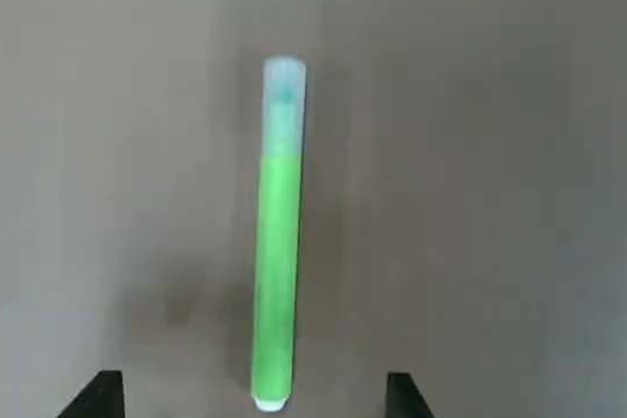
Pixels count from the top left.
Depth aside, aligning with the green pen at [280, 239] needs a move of one centimetre to the right and five centimetres up.
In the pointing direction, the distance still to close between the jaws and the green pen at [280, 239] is two centimetres.
